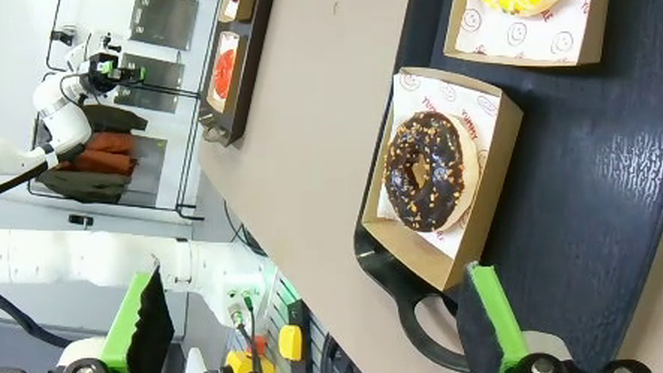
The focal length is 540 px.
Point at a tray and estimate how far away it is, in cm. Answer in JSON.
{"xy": [596, 159], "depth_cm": 29.6}
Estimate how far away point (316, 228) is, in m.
0.641
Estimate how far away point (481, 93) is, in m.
0.368
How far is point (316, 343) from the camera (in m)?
0.886
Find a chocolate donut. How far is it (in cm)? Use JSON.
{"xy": [430, 174], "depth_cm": 39.4}
